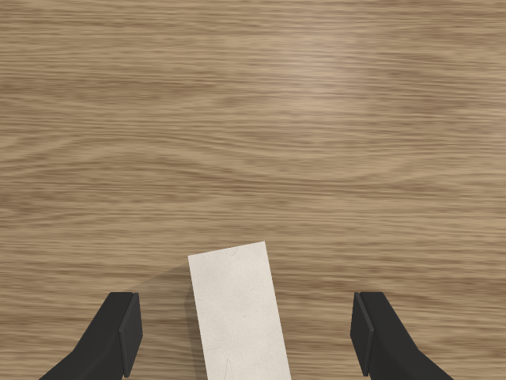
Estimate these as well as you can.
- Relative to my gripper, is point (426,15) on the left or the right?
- Easy: right.
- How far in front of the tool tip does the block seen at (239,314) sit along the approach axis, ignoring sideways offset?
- Still 5.6 cm.
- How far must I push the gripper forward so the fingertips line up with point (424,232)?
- 11.5 cm in the pointing direction.
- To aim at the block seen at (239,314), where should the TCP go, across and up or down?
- 0.4 cm left and 4.2 cm down, then it's aligned.
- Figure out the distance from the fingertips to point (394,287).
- Something like 14.5 cm.
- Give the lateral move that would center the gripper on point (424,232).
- 11.0 cm right, roughly.
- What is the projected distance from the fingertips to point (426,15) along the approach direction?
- About 18.6 cm along the axis.
